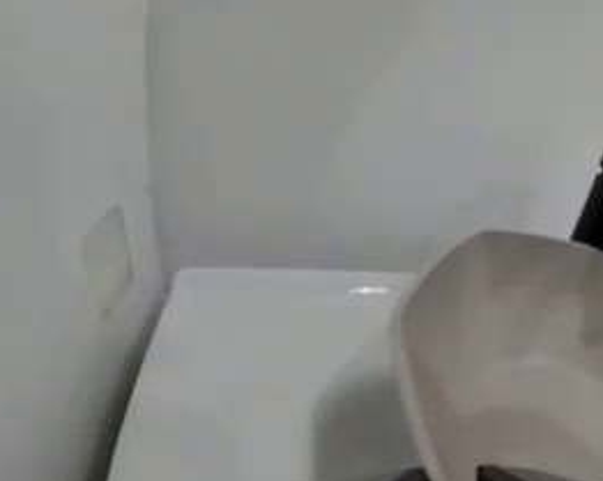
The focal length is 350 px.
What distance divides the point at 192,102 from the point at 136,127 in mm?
45

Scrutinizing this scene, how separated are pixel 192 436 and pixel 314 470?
66 mm

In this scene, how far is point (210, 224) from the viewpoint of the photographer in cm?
31.6

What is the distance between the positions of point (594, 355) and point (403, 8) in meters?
0.32

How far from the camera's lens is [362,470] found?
0.15m

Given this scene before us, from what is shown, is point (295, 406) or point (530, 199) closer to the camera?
point (295, 406)

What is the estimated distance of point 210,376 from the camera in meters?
0.21

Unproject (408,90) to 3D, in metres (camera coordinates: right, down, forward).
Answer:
(0.082, -0.130, 0.283)

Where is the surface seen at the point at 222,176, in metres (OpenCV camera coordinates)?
(-0.065, -0.052, 0.303)

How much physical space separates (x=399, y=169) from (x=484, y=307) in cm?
15.5

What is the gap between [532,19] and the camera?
25.5 cm

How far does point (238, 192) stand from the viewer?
0.31 metres

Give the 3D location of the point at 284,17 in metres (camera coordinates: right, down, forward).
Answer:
(-0.023, -0.169, 0.262)

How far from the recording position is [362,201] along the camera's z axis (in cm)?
31.7

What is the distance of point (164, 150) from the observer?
0.29m

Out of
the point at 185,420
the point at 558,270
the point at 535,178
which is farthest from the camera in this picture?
the point at 535,178

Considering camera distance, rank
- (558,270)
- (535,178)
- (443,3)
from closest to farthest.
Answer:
(558,270), (443,3), (535,178)

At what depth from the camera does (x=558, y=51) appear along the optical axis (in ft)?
0.87

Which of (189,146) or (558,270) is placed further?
(189,146)

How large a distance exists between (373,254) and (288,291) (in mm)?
102

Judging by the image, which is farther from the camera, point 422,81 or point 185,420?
point 422,81

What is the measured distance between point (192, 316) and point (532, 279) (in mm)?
245

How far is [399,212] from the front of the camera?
322mm
